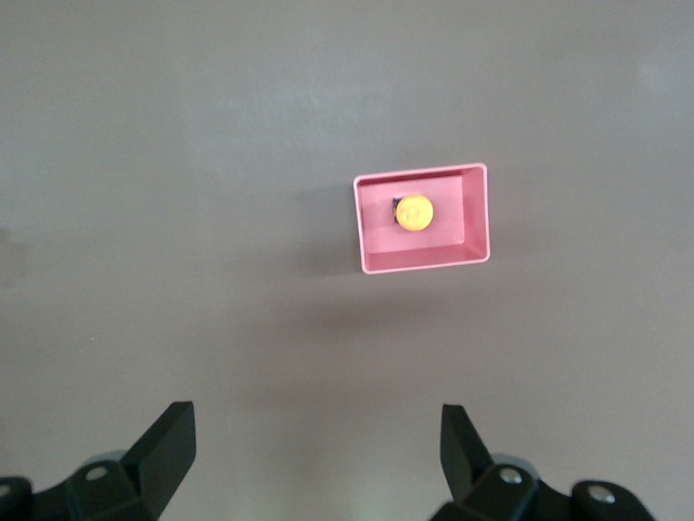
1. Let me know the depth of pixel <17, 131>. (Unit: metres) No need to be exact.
0.50 m
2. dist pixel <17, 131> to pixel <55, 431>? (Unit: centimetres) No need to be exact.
40 cm
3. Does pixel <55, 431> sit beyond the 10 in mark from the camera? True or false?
true
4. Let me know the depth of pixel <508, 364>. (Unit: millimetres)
574 mm
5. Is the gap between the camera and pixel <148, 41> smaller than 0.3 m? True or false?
false
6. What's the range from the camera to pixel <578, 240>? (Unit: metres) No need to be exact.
0.54 m
